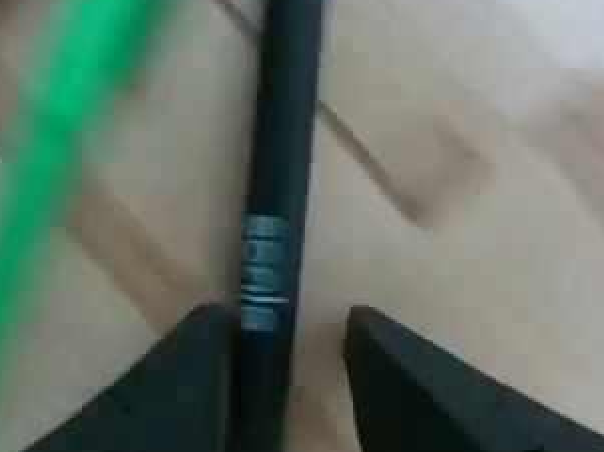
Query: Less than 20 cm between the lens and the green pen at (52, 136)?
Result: Yes.
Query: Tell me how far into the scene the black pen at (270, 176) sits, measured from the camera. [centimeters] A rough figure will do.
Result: About 9 cm.
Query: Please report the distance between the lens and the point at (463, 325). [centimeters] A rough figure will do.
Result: About 11 cm.
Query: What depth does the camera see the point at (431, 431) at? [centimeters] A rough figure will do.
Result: About 7 cm.
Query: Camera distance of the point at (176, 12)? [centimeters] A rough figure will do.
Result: About 9 cm.
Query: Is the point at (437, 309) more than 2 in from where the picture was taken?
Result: Yes.
